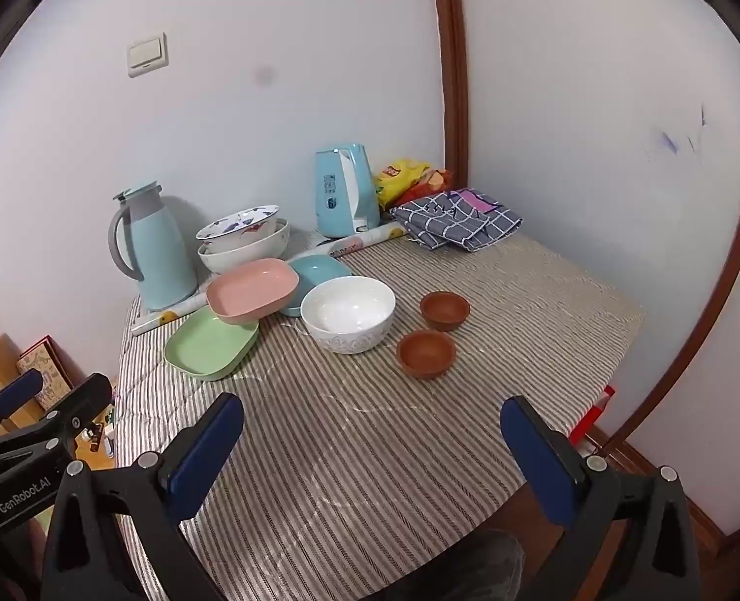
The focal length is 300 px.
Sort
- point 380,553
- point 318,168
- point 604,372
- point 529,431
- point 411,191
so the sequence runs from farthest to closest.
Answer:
point 411,191
point 318,168
point 604,372
point 380,553
point 529,431

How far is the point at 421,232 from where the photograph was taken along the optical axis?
617 millimetres

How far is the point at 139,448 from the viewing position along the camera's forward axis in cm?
27.4

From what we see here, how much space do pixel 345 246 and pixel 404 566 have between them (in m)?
0.54

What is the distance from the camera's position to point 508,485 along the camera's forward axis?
0.782ft

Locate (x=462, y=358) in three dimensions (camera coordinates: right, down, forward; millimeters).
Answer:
(121, 75, 378)

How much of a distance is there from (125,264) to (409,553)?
1.932 feet

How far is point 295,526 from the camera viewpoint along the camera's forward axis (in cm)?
22.1

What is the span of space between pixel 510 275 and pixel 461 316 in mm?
183

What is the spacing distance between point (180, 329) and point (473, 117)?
36.65 inches

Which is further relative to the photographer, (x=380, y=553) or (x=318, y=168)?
(x=318, y=168)

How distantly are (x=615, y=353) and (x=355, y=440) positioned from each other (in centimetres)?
40.9

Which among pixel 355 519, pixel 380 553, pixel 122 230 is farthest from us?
pixel 122 230

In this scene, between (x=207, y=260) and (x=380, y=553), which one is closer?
(x=380, y=553)

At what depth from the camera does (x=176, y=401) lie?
0.34 metres

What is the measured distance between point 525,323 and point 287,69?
0.71 meters

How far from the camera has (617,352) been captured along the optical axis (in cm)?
35.5

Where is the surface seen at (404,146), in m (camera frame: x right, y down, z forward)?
(0.099, -0.442, 0.789)

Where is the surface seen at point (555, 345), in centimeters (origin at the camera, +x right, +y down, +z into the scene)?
(27.2, 6.4, 38.2)

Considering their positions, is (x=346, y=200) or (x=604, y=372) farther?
(x=346, y=200)

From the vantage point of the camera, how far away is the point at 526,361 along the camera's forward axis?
36.7 centimetres

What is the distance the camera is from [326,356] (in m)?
0.40

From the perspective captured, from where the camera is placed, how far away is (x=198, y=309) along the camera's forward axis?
0.49m
